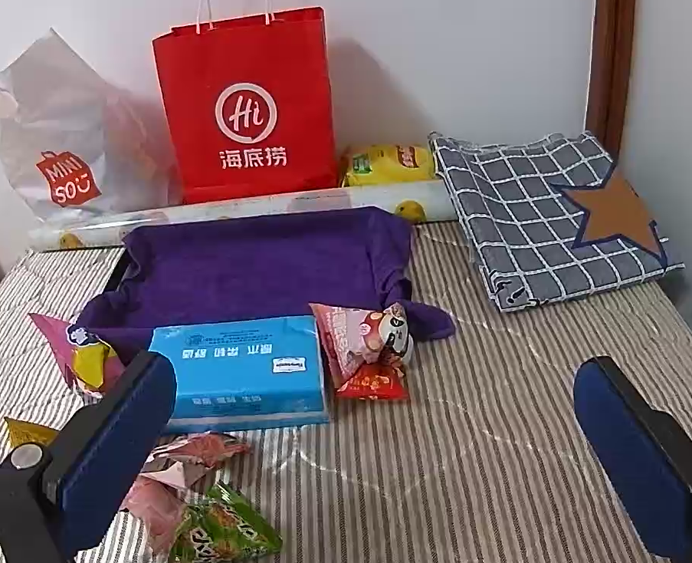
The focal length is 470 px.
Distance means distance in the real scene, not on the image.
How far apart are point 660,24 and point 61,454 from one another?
2.561ft

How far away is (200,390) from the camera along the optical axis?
362mm

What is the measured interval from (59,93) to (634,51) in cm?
86.4

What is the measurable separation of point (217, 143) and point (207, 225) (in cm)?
11.6

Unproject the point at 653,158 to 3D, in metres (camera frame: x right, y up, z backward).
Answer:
(0.482, 0.181, -0.609)

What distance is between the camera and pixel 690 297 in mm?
553

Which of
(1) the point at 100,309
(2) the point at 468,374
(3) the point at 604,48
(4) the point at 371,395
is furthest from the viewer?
(3) the point at 604,48

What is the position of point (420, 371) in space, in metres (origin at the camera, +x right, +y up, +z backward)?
(0.069, -0.086, -0.438)

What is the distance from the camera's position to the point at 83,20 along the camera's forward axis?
0.59m

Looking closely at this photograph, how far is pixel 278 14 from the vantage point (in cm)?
58.5

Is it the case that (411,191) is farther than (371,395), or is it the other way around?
(411,191)

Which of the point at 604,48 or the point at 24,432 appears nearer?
the point at 24,432

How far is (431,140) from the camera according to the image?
24.69 inches

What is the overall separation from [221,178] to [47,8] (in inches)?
17.34

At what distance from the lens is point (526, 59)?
0.67 meters

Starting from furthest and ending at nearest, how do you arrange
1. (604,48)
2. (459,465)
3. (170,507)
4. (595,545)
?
(604,48)
(459,465)
(170,507)
(595,545)

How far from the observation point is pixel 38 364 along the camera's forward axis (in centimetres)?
45.8

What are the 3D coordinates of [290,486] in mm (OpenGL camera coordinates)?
(-45, -164, -349)

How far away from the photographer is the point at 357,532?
0.32 meters

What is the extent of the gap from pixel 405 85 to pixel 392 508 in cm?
60.6

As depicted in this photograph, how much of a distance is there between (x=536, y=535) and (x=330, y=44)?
675 mm

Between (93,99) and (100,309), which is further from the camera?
(93,99)

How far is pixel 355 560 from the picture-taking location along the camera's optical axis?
0.30 meters
